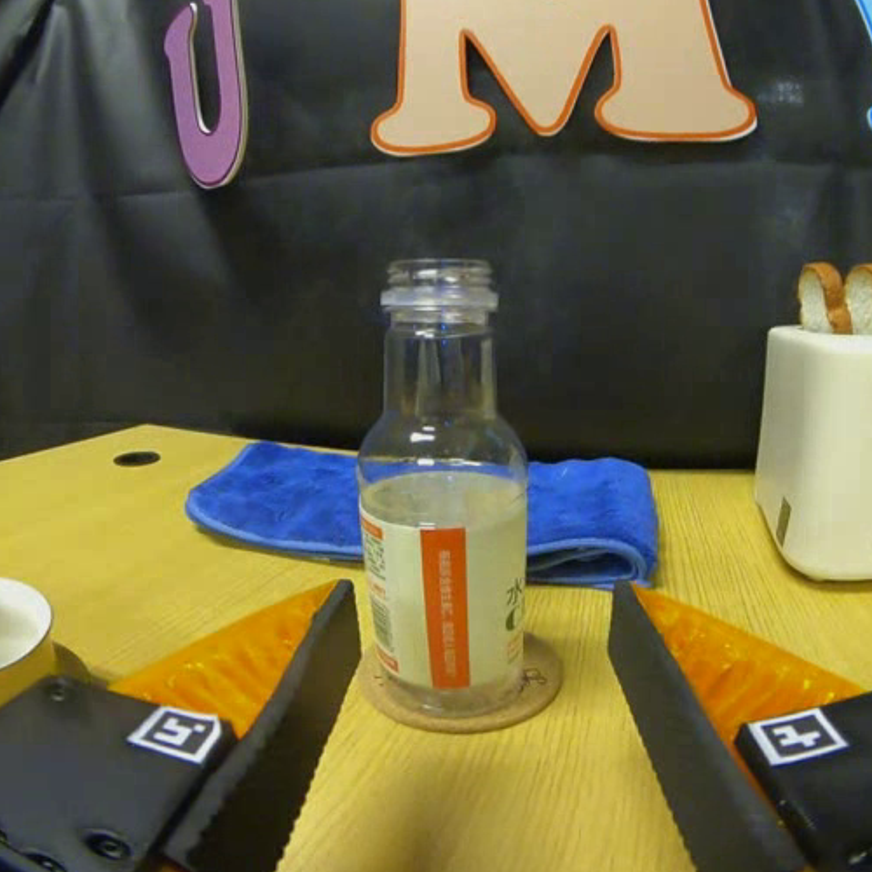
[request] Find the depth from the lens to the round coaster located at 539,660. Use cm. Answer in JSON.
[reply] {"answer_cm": 21.6}
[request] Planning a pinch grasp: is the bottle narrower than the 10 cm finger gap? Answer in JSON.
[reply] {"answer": true}
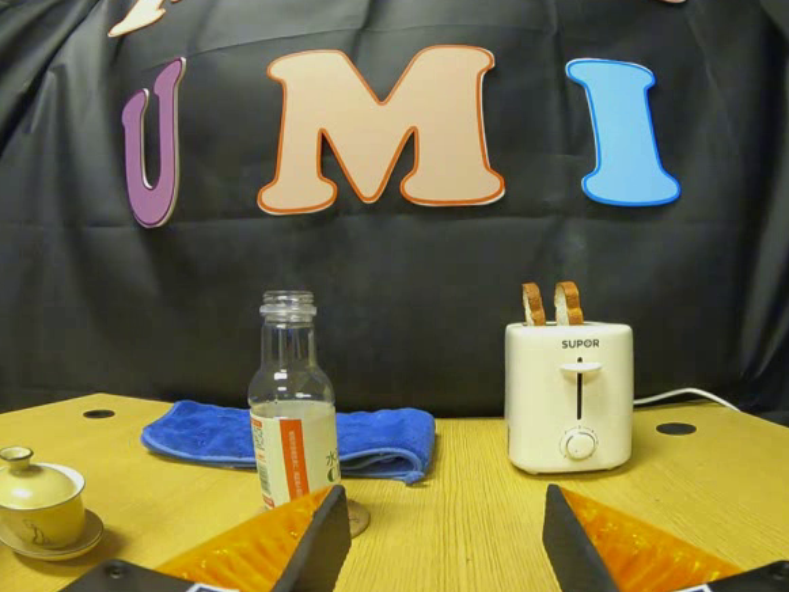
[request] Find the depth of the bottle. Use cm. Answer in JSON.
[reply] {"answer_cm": 25.5}
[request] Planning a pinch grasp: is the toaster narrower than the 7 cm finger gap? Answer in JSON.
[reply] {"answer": false}
